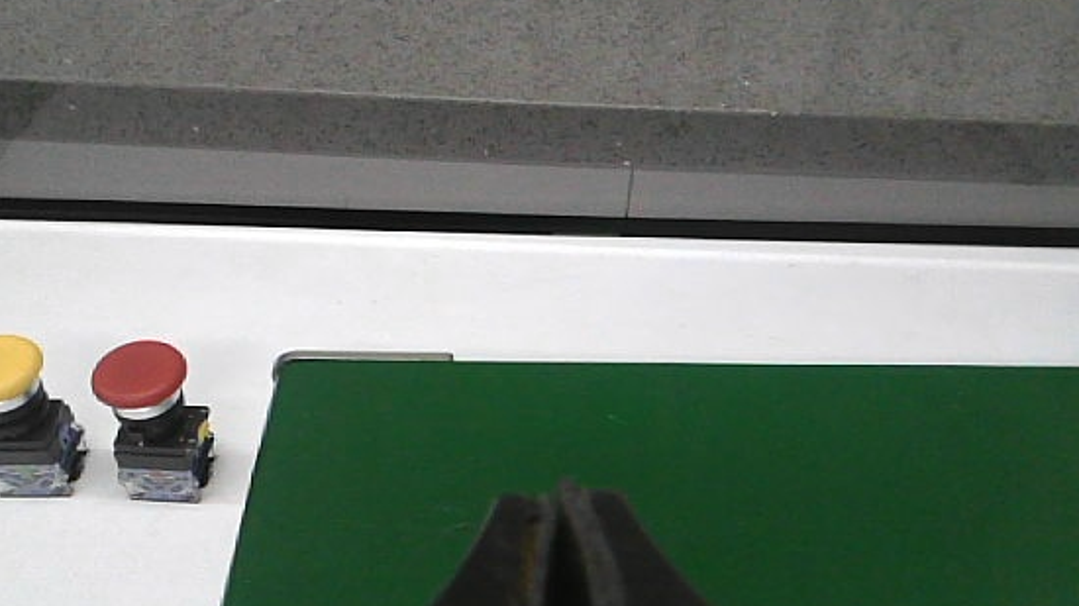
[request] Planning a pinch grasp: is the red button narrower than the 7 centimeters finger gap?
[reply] Yes
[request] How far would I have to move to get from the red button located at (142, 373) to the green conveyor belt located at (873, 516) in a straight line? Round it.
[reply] That's roughly 31 centimeters.
